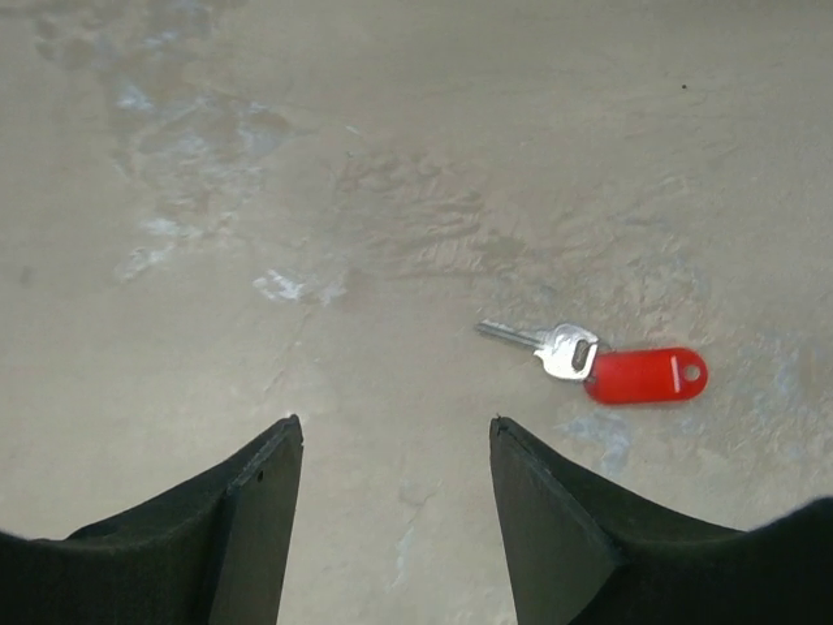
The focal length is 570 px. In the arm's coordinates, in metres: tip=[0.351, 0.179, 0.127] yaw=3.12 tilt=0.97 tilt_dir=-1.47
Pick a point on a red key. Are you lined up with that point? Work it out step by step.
Red key: at (647, 376)
Spot straight below the gripper: (439, 413)
Gap right in the image ~ 0.087 m
Gap up in the image ~ 0.015 m
Image right, in the arm's axes = (cos(yaw), sin(yaw)) = (cos(3.12), sin(3.12)) = (-1.000, 0.022)
Image up, in the arm's axes = (-sin(yaw), cos(yaw)) = (-0.022, -1.000)
Move = gap right * image right + gap up * image up = 0.087 * (-1.000, 0.022) + 0.015 * (-0.022, -1.000) = (-0.087, -0.013) m
New position = tip + move = (0.351, 0.179) + (-0.087, -0.013) = (0.264, 0.166) m
Distance to move = sqrt((-0.087)**2 + (-0.013)**2) = 0.088 m
Lined up (within 0.02 m)? 0.088 >= 0.02, so no
